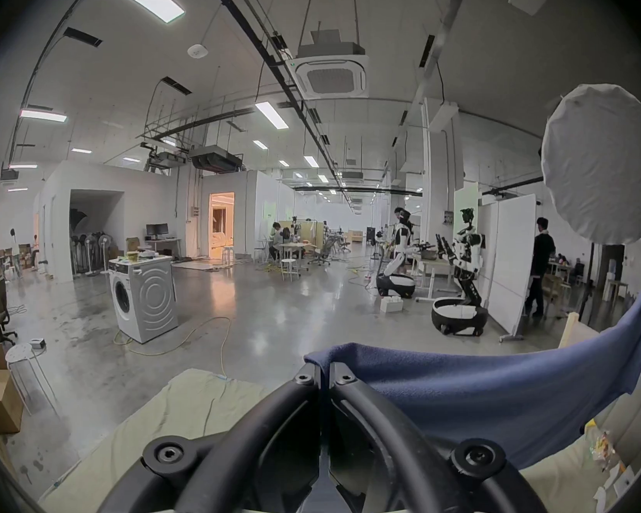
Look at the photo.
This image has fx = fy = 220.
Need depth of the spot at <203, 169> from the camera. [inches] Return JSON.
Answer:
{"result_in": 238.6}
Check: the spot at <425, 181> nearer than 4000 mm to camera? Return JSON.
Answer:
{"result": false}
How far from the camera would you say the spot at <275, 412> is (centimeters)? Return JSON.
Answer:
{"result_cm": 6.3}
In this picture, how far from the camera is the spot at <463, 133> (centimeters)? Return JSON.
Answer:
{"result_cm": 510.6}
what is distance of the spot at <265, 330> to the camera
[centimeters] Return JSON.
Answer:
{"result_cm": 242.8}
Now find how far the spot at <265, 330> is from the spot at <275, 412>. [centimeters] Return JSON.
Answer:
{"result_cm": 257.5}
